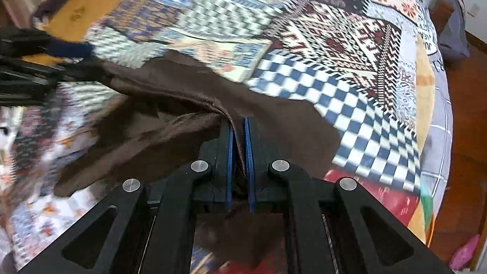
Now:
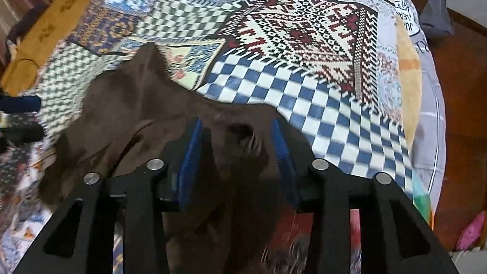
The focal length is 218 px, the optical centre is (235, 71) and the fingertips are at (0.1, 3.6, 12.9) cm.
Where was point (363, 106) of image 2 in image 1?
[384, 111]
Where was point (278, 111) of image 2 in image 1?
[315, 108]
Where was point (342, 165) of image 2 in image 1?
[364, 158]
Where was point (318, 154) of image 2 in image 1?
[346, 147]
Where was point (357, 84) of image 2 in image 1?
[380, 92]
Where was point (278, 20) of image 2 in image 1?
[316, 28]
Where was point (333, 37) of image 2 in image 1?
[361, 49]
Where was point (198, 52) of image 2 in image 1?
[245, 49]
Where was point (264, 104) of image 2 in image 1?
[304, 100]
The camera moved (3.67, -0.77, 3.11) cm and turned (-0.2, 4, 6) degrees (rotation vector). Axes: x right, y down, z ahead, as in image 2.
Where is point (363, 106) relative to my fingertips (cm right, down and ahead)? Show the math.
Match in image 1: (384, 111)
Lens distortion: noticeable, but triangulation still works here
Corrected for the turn = (384, 111) rotated by (0.2, -4, -6) degrees = (366, 94)
Disparity in y = 94 - 106 = -12 px
Pixels from centre = 94 - 71 = 23 px
Depth = (focal length * move down - pixels from centre * move ahead) / disparity = (218 * (-0.77) - 23 * 3.11) / (-12) = (-167.86 - 71.53) / (-12) = -239.39 / (-12) = 19.9 cm
Right of the camera ~ 13.5 cm
Down from the camera ~ 3.7 cm
Offset = (right, down, depth) - fingertips = (13.5, 3.7, 19.9) - (0.1, 3.6, 12.9) = (13.4, 0.1, 7.0) cm
Between the fingers? no
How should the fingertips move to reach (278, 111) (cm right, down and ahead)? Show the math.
Match in image 1: (315, 108)
Lens distortion: too large to triangulate
Estimated depth ~ 19.4 cm
Right of the camera ~ 4.0 cm
Down from the camera ~ 3.7 cm
Offset = (right, down, depth) - fingertips = (4.0, 3.7, 19.4) - (0.1, 3.6, 12.9) = (3.9, 0.1, 6.5) cm
Between the fingers? no
